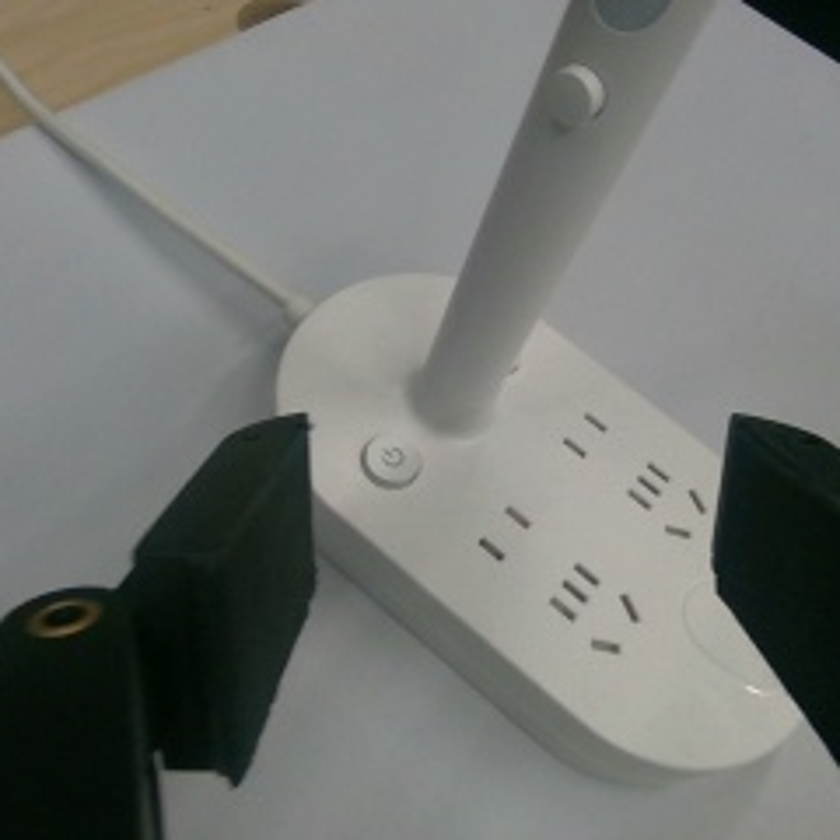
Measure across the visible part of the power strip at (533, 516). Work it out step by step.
Physical span ~ 17.4 cm
Opposite edges: (306, 318), (786, 738)
Span in the image = sqrt((786 - 306)**2 + (738 - 318)**2) = 638 px
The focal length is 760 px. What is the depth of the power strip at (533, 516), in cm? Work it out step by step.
Distance from the camera = focal length * physical span / span in the image = 760 * 17.4 / 638 = 20.7 cm
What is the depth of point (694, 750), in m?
0.19
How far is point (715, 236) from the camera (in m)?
0.34
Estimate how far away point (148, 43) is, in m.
0.34
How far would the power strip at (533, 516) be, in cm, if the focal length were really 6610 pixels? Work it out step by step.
Distance from the camera = focal length * physical span / span in the image = 6610 * 17.4 / 638 = 180.3 cm
